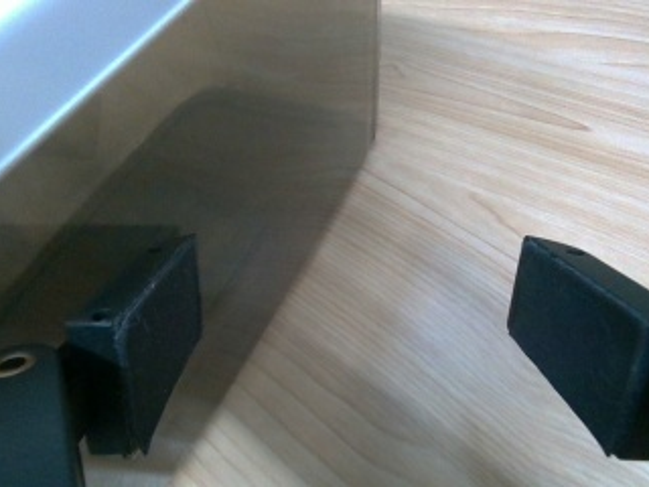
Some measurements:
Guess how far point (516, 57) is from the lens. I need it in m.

0.230 metres

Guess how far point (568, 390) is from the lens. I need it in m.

0.084 metres

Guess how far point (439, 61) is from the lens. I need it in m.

0.238 metres

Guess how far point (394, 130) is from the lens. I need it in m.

0.215 metres

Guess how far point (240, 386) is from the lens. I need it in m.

0.157 metres

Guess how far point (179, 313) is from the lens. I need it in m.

0.084 metres

